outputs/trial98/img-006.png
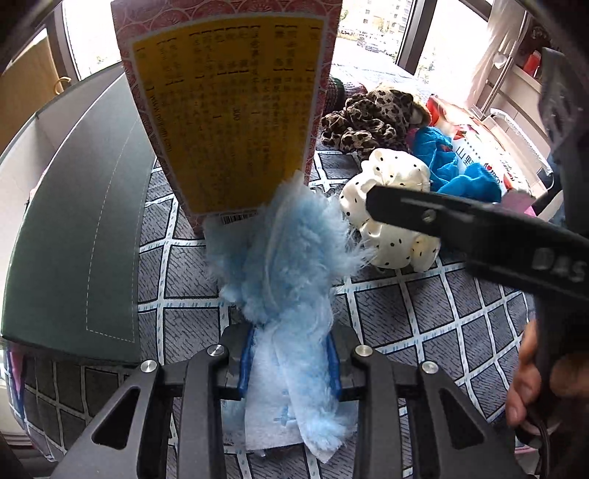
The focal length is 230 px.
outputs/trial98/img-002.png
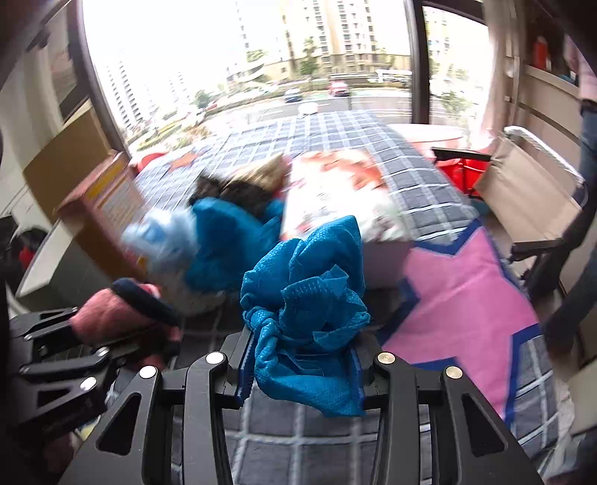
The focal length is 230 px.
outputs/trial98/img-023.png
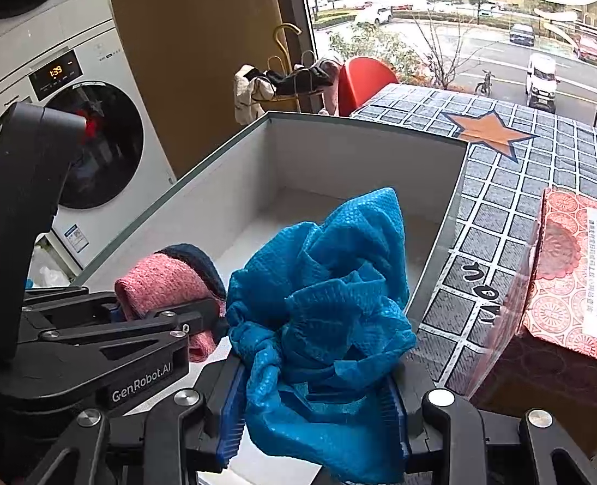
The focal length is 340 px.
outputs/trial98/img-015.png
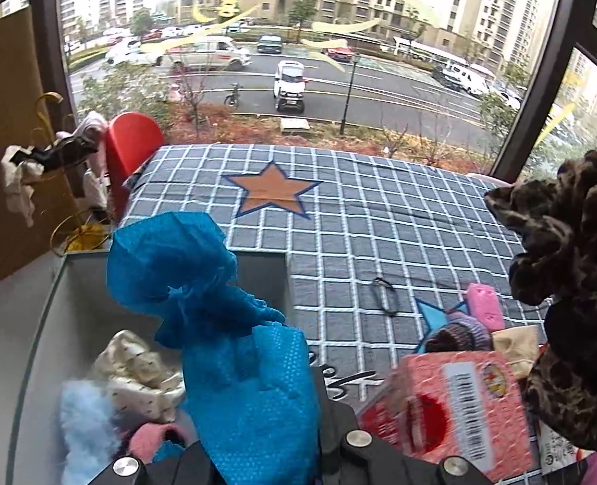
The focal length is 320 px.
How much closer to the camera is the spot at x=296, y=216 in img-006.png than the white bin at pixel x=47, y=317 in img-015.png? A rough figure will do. 85 millimetres
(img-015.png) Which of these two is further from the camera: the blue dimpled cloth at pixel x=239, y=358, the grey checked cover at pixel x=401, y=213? The grey checked cover
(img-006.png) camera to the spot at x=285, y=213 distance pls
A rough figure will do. 104 millimetres
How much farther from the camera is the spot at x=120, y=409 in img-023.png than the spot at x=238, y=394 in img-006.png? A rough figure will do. 23 millimetres
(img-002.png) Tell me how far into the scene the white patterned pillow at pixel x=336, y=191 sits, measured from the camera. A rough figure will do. 186 millimetres
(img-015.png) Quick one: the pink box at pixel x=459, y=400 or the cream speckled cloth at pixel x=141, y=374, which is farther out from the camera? The cream speckled cloth
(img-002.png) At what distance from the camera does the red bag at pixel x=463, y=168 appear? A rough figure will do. 635 millimetres
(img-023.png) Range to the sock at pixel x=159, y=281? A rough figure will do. 161 millimetres
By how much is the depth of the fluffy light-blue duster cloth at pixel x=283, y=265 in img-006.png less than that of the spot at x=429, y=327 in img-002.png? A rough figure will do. 55 millimetres
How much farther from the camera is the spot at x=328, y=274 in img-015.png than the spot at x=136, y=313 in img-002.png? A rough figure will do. 266 millimetres
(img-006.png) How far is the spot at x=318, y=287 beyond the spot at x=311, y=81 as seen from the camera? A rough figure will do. 28 millimetres
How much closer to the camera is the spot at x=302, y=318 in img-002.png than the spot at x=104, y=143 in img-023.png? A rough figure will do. 1000 millimetres
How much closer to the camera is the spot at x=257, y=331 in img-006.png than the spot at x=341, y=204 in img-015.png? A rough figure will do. 389 millimetres
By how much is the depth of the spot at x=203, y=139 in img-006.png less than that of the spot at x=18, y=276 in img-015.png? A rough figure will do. 818 millimetres
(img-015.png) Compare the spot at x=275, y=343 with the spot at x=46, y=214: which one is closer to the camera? The spot at x=275, y=343
